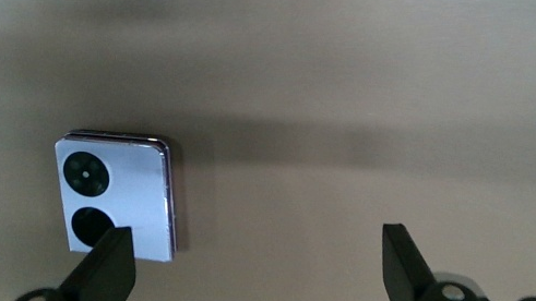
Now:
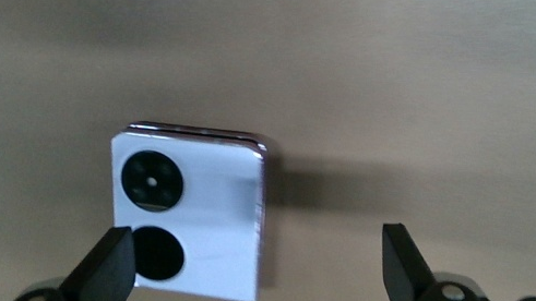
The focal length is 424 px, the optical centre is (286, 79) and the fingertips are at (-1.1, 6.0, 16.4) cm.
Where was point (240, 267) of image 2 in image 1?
[156, 235]
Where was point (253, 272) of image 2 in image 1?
[167, 238]
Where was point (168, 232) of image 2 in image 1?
[101, 211]
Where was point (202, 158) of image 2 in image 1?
[121, 156]
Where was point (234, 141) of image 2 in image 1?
[144, 142]
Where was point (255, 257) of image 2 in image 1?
[168, 227]
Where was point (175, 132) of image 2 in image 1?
[101, 137]
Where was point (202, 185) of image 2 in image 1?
[122, 176]
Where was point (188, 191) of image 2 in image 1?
[113, 180]
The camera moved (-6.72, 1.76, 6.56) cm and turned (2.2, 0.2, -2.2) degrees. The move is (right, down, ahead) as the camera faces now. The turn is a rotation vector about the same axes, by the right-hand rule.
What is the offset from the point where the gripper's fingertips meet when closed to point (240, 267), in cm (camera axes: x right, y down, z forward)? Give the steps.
Match in image 1: (156, 235)
Lens distortion: small
With the camera's turn undone = (156, 235) rotated by (-2.2, -0.2, 2.2) degrees = (146, 249)
Disparity in x = 146 - 240 = -94 px
Pixels from centre = 146 - 286 = -140 px
Depth = (focal length * move right - pixels from centre * move ahead) / disparity = (424 * (-6.72) - (-140) * 6.56) / (-94) = (-2849.28 - (-918.4)) / (-94) = -1930.88 / (-94) = 20.5 cm
Right of the camera = (x - centre x) * depth / focal length = (240 - 286) * 20.5 / 424 = -2.2 cm
Down from the camera = (y - centre y) * depth / focal length = (267 - 79) * 20.5 / 424 = 9.1 cm
Offset = (right, down, depth) - fingertips = (-2.2, 9.1, 20.5) - (-1.1, 6.0, 16.4) = (-1.1, 3.1, 4.1) cm
Would closing now pinch that exact spot? no
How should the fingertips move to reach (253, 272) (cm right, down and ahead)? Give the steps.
Match in image 1: (167, 238)
Lens distortion: small
With the camera's turn undone = (167, 238) rotated by (-2.2, -0.2, 2.2) degrees = (157, 252)
Disparity in x = 157 - 253 = -96 px
Pixels from centre = 157 - 286 = -129 px
Depth = (focal length * move right - pixels from centre * move ahead) / disparity = (424 * (-6.72) - (-129) * 6.56) / (-96) = (-2849.28 - (-846.24)) / (-96) = -2003.04 / (-96) = 20.9 cm
Right of the camera = (x - centre x) * depth / focal length = (253 - 286) * 20.9 / 424 = -1.6 cm
Down from the camera = (y - centre y) * depth / focal length = (272 - 79) * 20.9 / 424 = 9.5 cm
Offset = (right, down, depth) - fingertips = (-1.6, 9.5, 20.9) - (-1.1, 6.0, 16.4) = (-0.5, 3.5, 4.5) cm
Would closing now pinch that exact spot? no
